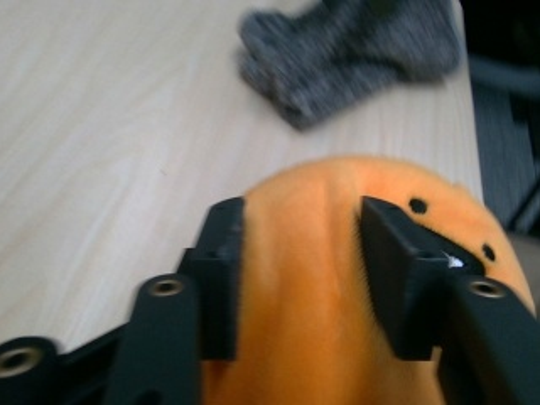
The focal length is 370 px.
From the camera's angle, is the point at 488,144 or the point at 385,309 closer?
the point at 385,309

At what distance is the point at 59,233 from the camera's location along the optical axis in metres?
0.208

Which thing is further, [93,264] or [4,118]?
[4,118]

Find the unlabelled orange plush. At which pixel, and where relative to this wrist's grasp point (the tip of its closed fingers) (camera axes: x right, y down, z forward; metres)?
(318, 338), offset (0.002, 0.025, -0.026)

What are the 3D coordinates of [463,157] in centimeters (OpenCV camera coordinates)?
(13.7, -3.2, 25.8)

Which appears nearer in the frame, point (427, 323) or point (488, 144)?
point (427, 323)

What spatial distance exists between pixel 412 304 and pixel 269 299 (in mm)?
35

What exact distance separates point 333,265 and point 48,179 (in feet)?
0.682

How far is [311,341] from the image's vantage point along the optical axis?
87 mm

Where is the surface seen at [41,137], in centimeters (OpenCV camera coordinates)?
(-15.7, -4.4, 25.0)

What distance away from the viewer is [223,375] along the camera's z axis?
0.086 meters

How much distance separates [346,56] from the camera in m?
0.270

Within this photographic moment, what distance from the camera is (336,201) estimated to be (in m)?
0.115

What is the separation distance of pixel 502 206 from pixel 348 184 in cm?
113.0

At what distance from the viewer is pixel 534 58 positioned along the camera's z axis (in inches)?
11.38

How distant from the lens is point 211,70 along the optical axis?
0.300m

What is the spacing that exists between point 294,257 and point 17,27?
0.362m

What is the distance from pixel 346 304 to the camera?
92 millimetres
